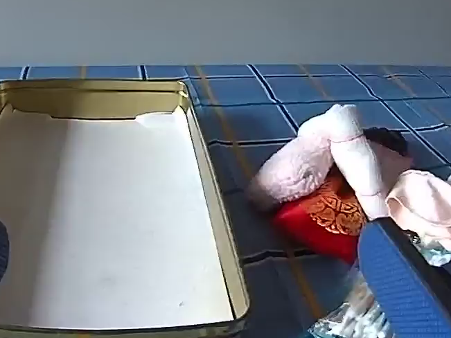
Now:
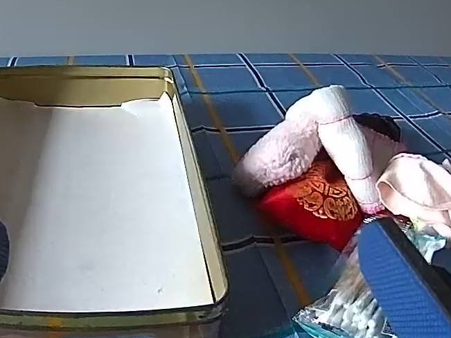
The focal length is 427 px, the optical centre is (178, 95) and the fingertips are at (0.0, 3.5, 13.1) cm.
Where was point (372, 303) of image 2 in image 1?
[382, 316]
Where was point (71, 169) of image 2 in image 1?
[90, 183]
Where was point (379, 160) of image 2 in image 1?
[388, 176]
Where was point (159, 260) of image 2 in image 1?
[179, 274]
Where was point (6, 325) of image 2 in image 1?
out of view
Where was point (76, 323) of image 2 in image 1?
out of view
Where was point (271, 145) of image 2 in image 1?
[286, 163]
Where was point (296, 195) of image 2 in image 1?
[309, 211]
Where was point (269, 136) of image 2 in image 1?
[283, 152]
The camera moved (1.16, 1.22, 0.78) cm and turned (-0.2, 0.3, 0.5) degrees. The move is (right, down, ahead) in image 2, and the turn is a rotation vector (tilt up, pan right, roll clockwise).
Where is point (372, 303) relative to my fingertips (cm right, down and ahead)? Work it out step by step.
In image 1: (382, 316)
Lens distortion: too large to triangulate
Depth by eye ≈ 18.7 cm
Right of the camera ≈ 10.1 cm
Down from the camera ≈ 10.9 cm
Offset = (right, down, depth) - fingertips = (10.1, 10.9, 18.7) - (0.0, 3.5, 13.1) = (10.1, 7.4, 5.6) cm
If I closed now, would that point be between the fingertips? no
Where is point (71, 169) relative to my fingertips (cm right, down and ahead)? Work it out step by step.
In image 1: (90, 183)
Lens distortion: small
Without the rotation = (90, 183) rotated by (0.2, -0.3, -0.5) degrees = (88, 182)
Parallax in x = 88 - 71 = 17 px
Pixels from centre = 88 - 178 = -90 px
Depth = (focal length × move right - pixels from centre × move ahead) / parallax = (427 × 1.16 - (-90) × 0.78) / 17 = (495.32 - (-70.2)) / 17 = 565.52 / 17 = 33.3 cm
Right of the camera ≈ -8.6 cm
Down from the camera ≈ 6.0 cm
Offset = (right, down, depth) - fingertips = (-8.6, 6.0, 33.3) - (0.0, 3.5, 13.1) = (-8.6, 2.5, 20.2) cm
If I closed now, would that point be between the fingertips? no
